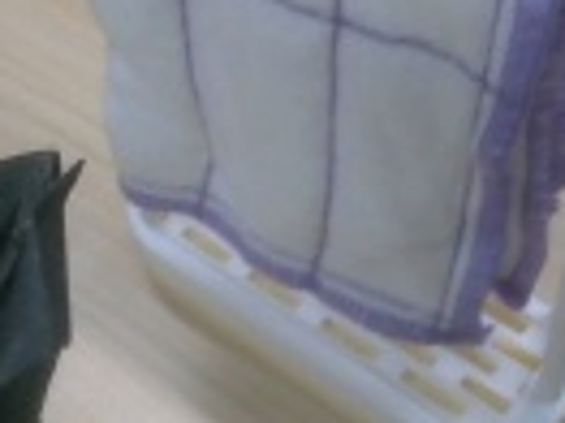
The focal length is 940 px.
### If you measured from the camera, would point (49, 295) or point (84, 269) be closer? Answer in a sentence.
Comparing point (49, 295) and point (84, 269), the smaller distance from the camera belongs to point (49, 295).

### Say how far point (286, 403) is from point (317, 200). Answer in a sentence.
The 3D distance between point (286, 403) and point (317, 200) comes to 9.8 cm.

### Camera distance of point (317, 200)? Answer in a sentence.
Point (317, 200) sits 23.4 cm from the camera.

